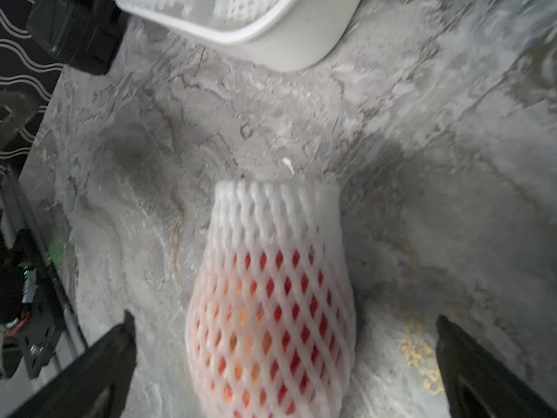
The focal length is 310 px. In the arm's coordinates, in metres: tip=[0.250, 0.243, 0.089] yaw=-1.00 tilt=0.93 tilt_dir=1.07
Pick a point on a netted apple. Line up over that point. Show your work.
Netted apple: at (271, 312)
Going straight down, the gripper lands at: (350, 324)
Error right in the picture ~ -0.022 m
Error up in the picture ~ 0.005 m
Picture right, in the arm's axes = (cos(yaw), sin(yaw)) = (cos(-1.00), sin(-1.00)) = (0.540, -0.841)
Picture up, in the arm's axes = (-sin(yaw), cos(yaw)) = (0.841, 0.540)
Move = error right * picture right + error up * picture up = -0.022 * (0.540, -0.841) + 0.005 * (0.841, 0.540) = (-0.008, 0.021) m
Goal = tip + move = (0.250, 0.243) + (-0.008, 0.021) = (0.242, 0.264) m
Length of the move = sqrt((-0.008)**2 + 0.021**2) = 0.022 m
Lined up to begin with (within 0.02 m)? 0.022 >= 0.02, so no
